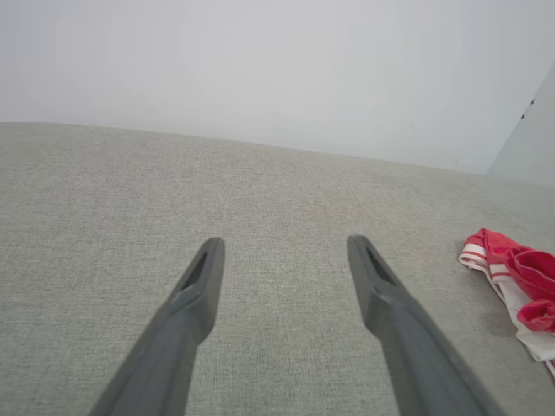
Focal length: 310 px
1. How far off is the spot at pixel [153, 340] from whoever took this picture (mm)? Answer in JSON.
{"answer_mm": 70}
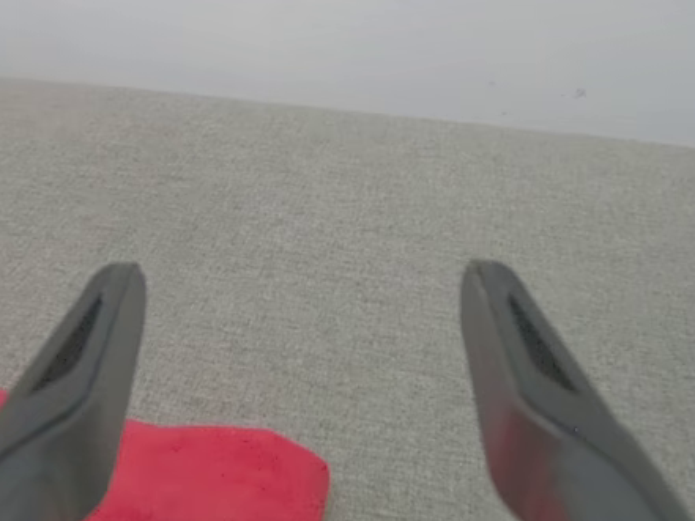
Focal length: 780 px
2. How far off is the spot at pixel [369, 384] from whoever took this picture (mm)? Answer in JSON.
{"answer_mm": 268}
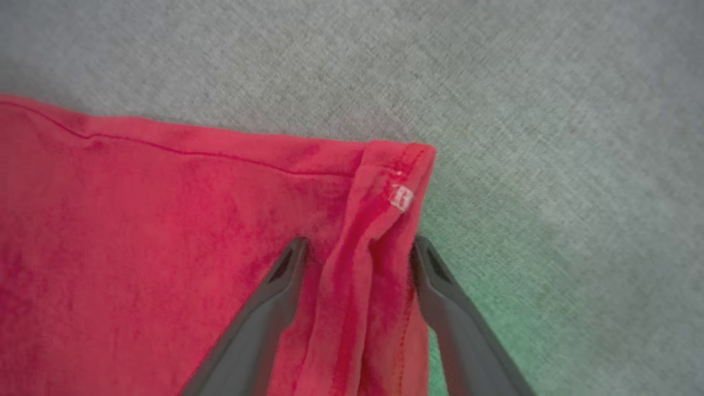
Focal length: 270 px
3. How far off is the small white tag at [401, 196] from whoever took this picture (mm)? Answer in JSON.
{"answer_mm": 88}
